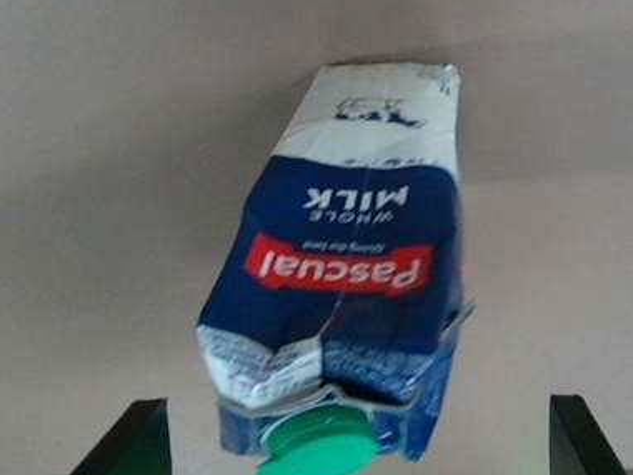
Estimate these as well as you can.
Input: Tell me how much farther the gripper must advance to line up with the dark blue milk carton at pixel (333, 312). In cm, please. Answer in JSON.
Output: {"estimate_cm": 1.1}
